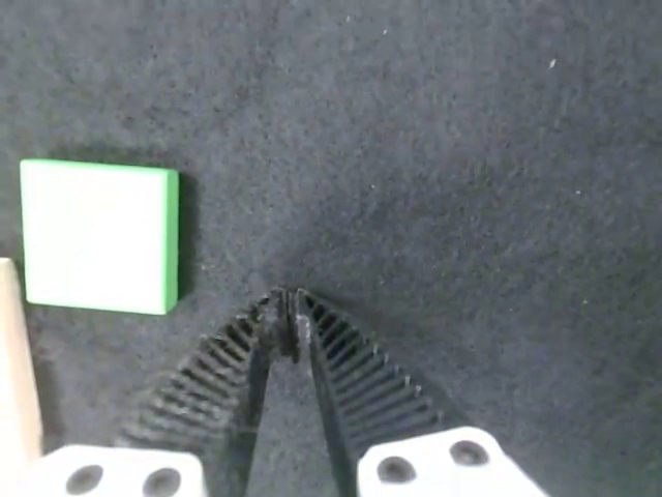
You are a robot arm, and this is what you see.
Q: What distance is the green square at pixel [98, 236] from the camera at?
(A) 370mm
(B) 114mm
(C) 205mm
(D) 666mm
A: B
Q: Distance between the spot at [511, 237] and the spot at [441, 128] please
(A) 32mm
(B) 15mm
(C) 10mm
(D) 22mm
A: A
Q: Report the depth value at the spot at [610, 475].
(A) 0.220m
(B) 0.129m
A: B
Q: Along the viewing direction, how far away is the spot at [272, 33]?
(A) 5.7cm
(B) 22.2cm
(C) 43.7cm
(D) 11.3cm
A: D
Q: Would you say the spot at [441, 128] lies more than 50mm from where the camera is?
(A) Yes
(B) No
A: A
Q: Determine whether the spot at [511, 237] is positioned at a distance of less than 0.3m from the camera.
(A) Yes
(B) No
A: A
